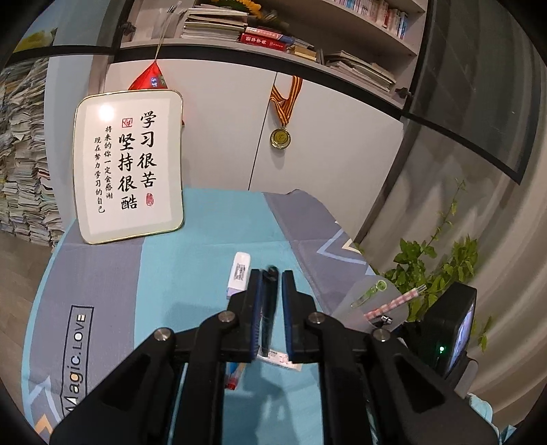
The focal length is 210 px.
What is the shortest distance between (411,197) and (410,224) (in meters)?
0.114

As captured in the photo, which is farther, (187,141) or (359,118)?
(359,118)

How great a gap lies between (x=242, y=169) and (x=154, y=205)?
1.259ft

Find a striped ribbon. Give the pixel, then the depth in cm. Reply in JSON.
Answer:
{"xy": [290, 107], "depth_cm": 54.0}

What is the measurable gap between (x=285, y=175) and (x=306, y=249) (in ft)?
1.210

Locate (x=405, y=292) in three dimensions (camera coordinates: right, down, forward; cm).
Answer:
(39.2, 20.4, 51.2)

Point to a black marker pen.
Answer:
(268,308)

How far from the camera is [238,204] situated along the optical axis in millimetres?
444

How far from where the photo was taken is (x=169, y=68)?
0.397 meters

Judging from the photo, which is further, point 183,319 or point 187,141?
point 187,141

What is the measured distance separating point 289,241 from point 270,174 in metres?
0.348

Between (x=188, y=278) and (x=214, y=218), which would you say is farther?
(x=214, y=218)

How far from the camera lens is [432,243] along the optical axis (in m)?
0.590

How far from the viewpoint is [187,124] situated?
514 millimetres

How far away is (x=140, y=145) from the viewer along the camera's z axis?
0.859ft

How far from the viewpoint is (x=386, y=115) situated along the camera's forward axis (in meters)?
0.600

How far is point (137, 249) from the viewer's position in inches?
10.75

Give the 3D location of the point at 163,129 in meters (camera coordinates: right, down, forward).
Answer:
(-0.177, -0.150, 0.277)

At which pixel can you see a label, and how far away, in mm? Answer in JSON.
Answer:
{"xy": [239, 270], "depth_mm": 282}

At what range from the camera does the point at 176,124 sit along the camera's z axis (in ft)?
0.944
